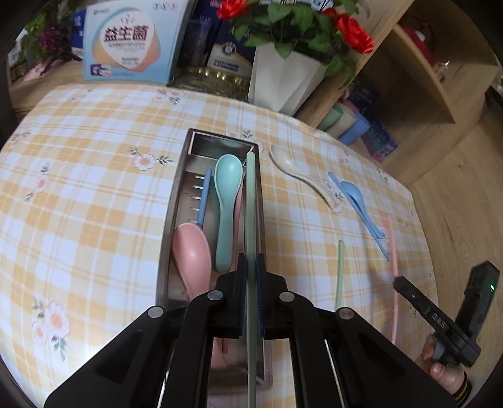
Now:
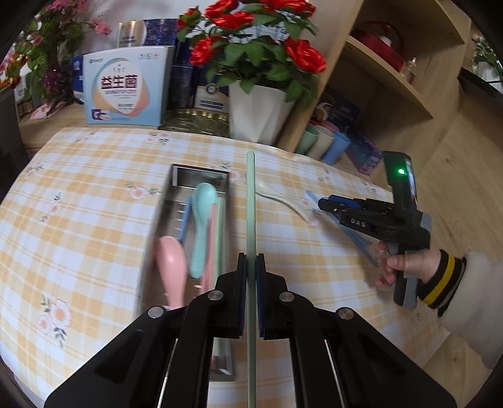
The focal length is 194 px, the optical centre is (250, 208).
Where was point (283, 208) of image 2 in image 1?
[307, 190]
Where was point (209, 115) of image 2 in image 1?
[223, 77]
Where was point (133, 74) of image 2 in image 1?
[144, 26]
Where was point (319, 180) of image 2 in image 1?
[339, 161]
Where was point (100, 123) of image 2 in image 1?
[99, 79]
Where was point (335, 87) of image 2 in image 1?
hidden
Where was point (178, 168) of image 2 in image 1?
[196, 134]
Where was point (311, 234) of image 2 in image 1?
[334, 221]
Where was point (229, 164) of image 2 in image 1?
[250, 133]
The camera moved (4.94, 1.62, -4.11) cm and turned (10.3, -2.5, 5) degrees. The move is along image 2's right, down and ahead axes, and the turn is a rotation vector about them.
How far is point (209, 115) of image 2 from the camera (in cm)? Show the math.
Same point in image 1: (223, 77)
Lens distortion: too large to triangulate
Depth ≈ 58.9 cm
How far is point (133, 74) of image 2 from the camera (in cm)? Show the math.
Same point in image 1: (144, 26)
Lens distortion: too large to triangulate
Depth ≈ 34.1 cm
